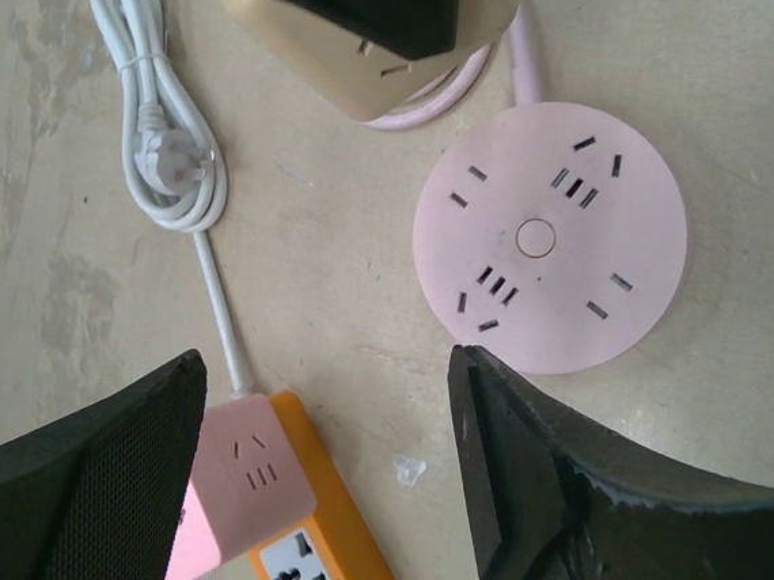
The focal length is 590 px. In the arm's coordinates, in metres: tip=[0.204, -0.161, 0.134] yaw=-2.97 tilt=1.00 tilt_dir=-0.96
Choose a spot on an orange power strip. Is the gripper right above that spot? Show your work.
Orange power strip: pixel (344, 546)
Spot straight below the gripper: (477, 326)
Offset right in the image ≈ -0.068 m
Offset up in the image ≈ -0.106 m
Image right, in the arm's axes = (cos(yaw), sin(yaw)) = (cos(-2.97), sin(-2.97)) = (-0.985, -0.171)
Image up, in the arm's axes = (-sin(yaw), cos(yaw)) = (0.171, -0.985)
Move = offset right · image right + offset up · image up = -0.068 · (-0.985, -0.171) + (-0.106) · (0.171, -0.985) = (0.049, 0.116) m
New position = tip + move = (0.204, -0.161) + (0.049, 0.116) = (0.253, -0.045) m
Length of the move = √(0.049² + 0.116²) = 0.126 m
Lined up (within 0.02 m)? 0.126 ≥ 0.02, so no
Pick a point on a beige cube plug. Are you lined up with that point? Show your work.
Beige cube plug: pixel (364, 78)
Spot straight below the gripper: (477, 326)
Offset right in the image ≈ 0.005 m (measured in the arm's xy plane; from this camera angle, the point appears left of the landing spot)
Offset up in the image ≈ 0.071 m
Image right, in the arm's axes = (cos(yaw), sin(yaw)) = (cos(-2.97), sin(-2.97)) = (-0.985, -0.171)
Image up, in the arm's axes = (-sin(yaw), cos(yaw)) = (0.171, -0.985)
Move = offset right · image right + offset up · image up = 0.005 · (-0.985, -0.171) + 0.071 · (0.171, -0.985) = (0.007, -0.071) m
New position = tip + move = (0.204, -0.161) + (0.007, -0.071) = (0.211, -0.232) m
Length of the move = √(0.007² + (-0.071)²) = 0.071 m
Lined up (within 0.02 m)? 0.071 ≥ 0.02, so no
